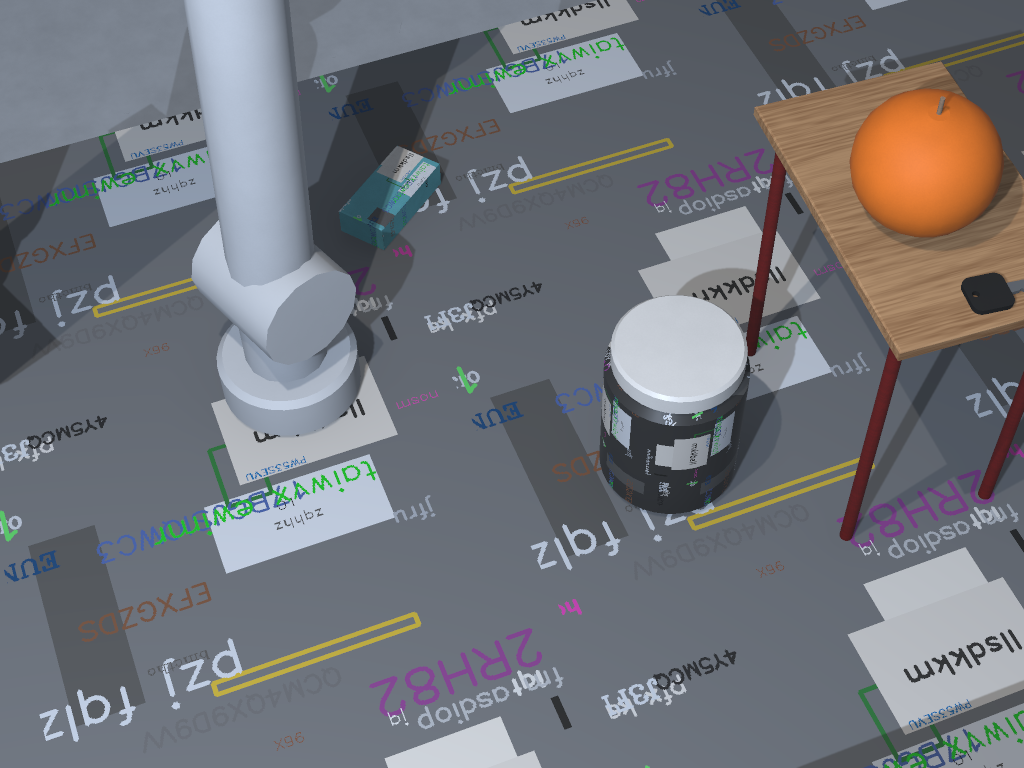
**Question:** need distance the box located at [390, 197] to the jar located at [673, 403]
**Answer:** Approximately 313 millimeters.

**Question:** How far does the key located at [990, 293] sit from the spot at pixel [762, 361]?
**Answer:** It's about 254 millimeters.

**Question:** the depth at the spot at pixel [989, 469]?
**Answer:** Looks like 1019 millimeters.

